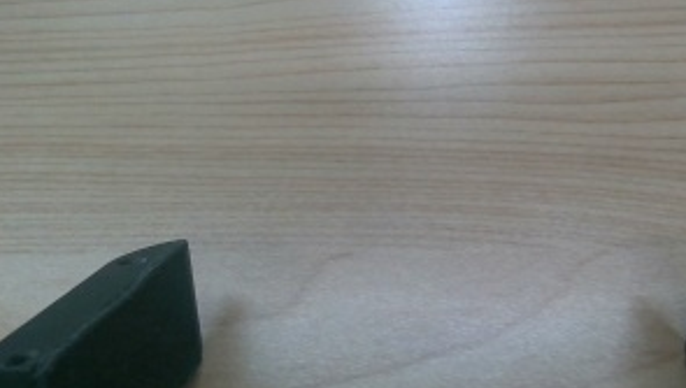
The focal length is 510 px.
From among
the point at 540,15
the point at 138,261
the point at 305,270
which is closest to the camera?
the point at 138,261

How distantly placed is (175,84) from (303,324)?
0.233ft

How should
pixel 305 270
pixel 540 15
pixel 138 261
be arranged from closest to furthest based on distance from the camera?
pixel 138 261 → pixel 305 270 → pixel 540 15

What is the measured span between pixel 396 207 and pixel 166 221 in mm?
49

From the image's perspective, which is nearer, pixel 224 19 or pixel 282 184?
pixel 282 184

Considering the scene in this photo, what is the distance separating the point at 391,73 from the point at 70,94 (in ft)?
0.261

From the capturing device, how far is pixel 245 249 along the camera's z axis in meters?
0.107

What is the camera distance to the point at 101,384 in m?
0.063

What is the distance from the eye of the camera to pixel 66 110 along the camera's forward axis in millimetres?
132

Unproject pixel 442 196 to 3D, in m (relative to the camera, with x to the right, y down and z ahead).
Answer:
(0.022, 0.001, 0.108)

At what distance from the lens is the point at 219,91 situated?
5.10 inches

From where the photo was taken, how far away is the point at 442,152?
114 millimetres

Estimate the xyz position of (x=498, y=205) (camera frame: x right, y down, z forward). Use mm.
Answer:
(33, 2, 106)

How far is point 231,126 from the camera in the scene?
12.4 centimetres

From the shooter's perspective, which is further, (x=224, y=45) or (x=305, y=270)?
(x=224, y=45)

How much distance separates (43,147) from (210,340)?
6.5 centimetres

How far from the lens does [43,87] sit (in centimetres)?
13.6

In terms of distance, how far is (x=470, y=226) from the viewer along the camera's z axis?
0.341 feet

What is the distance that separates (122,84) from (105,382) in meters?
0.090

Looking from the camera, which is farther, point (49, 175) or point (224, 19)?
point (224, 19)

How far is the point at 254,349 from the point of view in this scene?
9.6 centimetres

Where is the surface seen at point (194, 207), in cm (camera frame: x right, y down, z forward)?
(-3.2, 0.3, 11.3)

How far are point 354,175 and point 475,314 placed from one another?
40mm
